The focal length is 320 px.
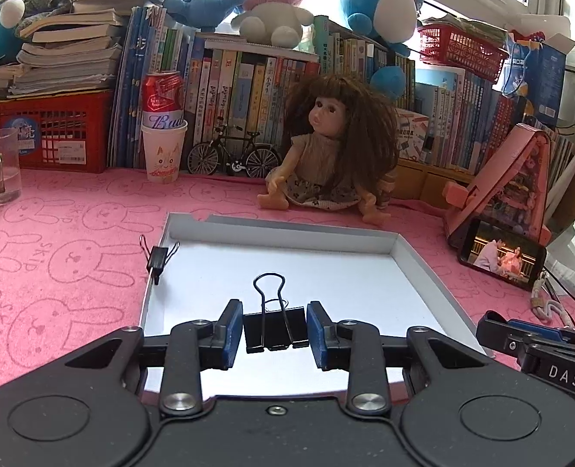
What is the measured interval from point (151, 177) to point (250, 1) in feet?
1.319

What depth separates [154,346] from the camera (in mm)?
88

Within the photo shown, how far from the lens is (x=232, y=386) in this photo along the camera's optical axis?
0.700 ft

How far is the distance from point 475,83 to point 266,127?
48.5 centimetres

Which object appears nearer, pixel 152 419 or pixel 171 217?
pixel 152 419

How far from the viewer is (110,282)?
0.912 ft

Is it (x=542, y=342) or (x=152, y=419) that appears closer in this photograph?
(x=152, y=419)

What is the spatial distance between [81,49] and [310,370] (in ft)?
1.856

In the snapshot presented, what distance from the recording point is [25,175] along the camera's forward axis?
0.433m

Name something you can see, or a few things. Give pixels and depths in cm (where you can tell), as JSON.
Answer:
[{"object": "doll", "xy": [332, 148], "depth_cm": 49.9}, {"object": "red crate", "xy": [34, 130], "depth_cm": 43.6}, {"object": "glass mug", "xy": [0, 165]}, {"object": "black binder clip", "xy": [274, 333], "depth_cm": 14.2}, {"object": "shallow white box tray", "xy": [300, 231], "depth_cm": 39.2}]

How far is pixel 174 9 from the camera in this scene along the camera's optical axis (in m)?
0.454

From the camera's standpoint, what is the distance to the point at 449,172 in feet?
2.075

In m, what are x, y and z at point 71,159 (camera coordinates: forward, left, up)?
(0.475, 0.387, 0.134)

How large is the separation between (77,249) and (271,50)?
44.6cm

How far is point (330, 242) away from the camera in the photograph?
0.405m

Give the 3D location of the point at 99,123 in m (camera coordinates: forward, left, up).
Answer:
(0.462, 0.321, 0.189)

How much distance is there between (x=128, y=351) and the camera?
0.078m

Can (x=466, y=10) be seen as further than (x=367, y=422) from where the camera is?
Yes
